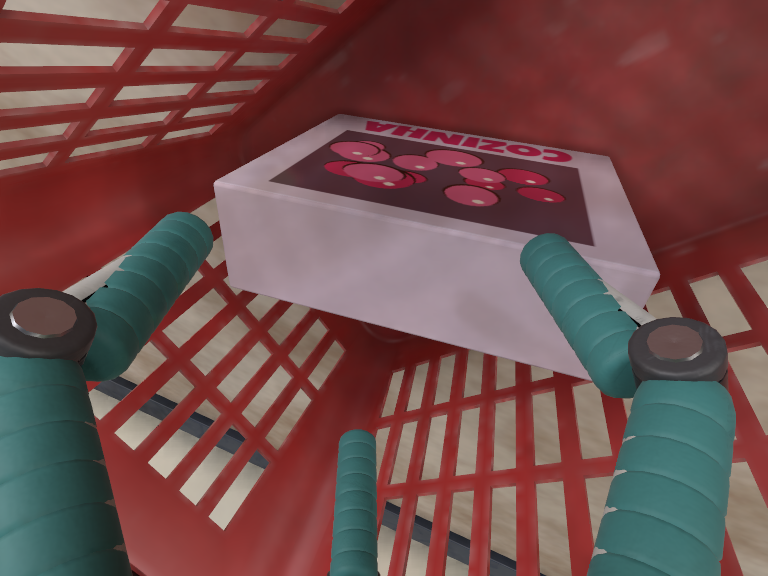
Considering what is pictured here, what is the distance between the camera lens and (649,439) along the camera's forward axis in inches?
2.47

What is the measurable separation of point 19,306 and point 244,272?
0.14m

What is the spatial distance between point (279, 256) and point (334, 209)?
3.8cm

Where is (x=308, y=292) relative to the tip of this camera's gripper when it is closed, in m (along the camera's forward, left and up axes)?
(0.066, 0.029, 0.010)

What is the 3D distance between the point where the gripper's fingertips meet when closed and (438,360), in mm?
211

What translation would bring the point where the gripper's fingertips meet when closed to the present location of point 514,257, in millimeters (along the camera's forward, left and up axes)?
(26, -53, 23)

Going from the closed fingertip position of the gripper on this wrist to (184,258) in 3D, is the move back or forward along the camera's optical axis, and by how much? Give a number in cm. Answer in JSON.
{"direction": "back", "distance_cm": 3.3}

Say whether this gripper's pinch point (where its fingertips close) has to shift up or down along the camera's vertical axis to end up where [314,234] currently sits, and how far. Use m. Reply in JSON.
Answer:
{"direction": "up", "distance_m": 0.034}

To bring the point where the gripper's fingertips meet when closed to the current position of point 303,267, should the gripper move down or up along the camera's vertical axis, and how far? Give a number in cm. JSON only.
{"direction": "up", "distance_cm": 2.1}

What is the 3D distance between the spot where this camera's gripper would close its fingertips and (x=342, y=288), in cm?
6.1

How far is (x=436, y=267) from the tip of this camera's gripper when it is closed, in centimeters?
5.1

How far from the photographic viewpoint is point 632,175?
0.26m

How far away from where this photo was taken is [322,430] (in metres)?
0.32

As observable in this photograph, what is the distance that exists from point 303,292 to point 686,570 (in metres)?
0.17

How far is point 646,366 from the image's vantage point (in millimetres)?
70

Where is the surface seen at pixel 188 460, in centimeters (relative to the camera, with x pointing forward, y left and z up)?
(24.4, 11.2, -9.9)

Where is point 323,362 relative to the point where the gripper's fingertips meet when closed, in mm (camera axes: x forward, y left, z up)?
(308, 57, -65)

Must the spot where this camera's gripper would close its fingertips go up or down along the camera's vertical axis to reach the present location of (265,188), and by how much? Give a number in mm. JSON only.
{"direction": "up", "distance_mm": 53}

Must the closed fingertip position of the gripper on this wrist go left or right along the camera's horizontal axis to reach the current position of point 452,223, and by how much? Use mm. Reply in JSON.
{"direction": "right", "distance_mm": 32}

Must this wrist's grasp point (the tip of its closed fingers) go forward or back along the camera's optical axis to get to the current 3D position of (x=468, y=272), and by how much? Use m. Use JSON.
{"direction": "forward", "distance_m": 0.035}
